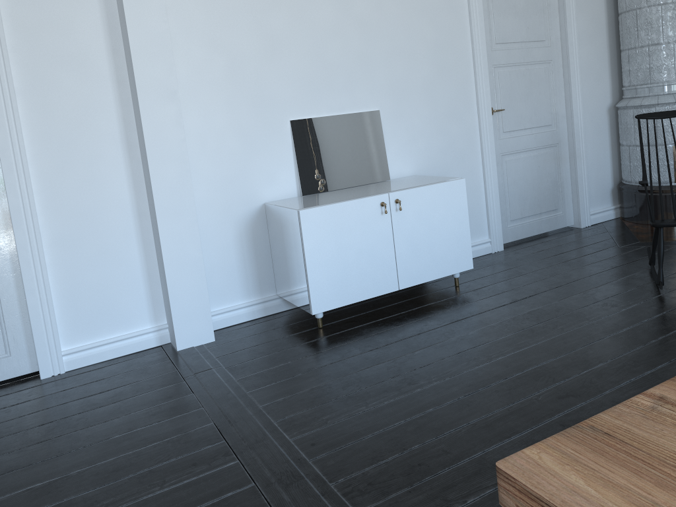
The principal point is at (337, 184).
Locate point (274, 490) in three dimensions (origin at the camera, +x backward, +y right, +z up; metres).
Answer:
(-1.97, -0.21, -1.04)

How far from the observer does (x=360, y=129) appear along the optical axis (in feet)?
13.3

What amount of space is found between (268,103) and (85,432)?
6.93ft

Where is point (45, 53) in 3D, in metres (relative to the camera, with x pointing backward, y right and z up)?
(-3.14, -1.58, 0.71)

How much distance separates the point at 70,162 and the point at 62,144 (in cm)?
11

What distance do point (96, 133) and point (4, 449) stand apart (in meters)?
1.63

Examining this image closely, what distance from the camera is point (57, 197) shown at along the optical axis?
3.20 meters

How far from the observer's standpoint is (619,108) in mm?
5160

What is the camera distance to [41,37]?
3123 millimetres

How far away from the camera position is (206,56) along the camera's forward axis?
354cm

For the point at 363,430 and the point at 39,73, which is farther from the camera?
the point at 39,73

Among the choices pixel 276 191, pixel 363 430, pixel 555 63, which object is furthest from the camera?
pixel 555 63

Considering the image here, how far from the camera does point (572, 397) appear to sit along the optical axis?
92.2 inches

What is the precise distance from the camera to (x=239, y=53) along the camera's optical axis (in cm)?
364

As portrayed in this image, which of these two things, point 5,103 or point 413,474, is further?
point 5,103

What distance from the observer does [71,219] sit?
3.23 metres

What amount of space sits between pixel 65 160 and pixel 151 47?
787mm

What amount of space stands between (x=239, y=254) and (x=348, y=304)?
780mm

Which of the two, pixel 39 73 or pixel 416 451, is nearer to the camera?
pixel 416 451

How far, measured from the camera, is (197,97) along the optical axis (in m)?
3.53

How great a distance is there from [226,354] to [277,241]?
2.51ft

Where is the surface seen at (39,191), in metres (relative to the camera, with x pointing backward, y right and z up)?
(-3.15, -1.62, -0.04)

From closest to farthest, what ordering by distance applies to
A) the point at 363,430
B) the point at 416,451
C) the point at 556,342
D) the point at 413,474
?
the point at 413,474 < the point at 416,451 < the point at 363,430 < the point at 556,342
